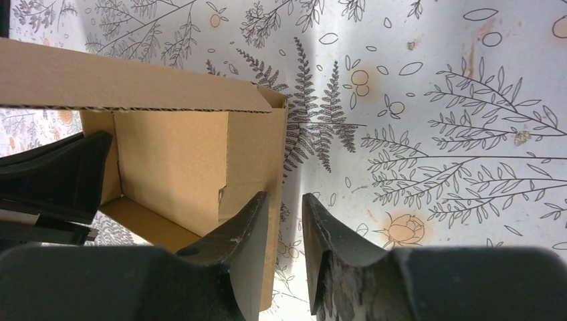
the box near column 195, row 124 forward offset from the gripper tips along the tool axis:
3.2 inches
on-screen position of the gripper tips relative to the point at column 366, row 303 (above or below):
above
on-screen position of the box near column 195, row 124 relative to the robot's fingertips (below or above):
above
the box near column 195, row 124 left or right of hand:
left
